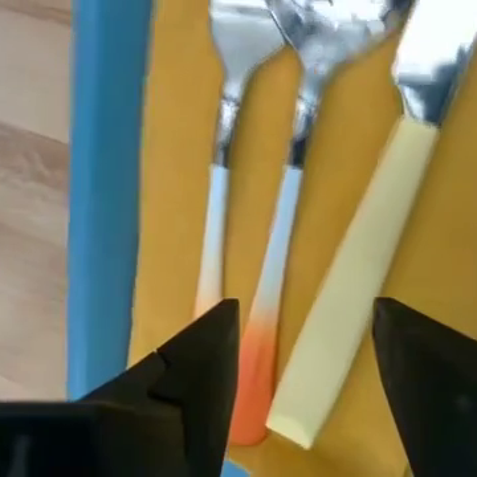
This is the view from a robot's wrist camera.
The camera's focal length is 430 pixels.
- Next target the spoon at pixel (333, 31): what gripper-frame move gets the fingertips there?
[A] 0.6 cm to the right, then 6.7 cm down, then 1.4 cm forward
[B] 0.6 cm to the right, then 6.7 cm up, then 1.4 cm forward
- B
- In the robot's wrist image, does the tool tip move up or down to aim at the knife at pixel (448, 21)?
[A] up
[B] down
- A
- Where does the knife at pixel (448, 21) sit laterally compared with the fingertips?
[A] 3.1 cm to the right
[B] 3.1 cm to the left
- A
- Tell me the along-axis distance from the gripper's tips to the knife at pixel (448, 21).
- 0.9 cm
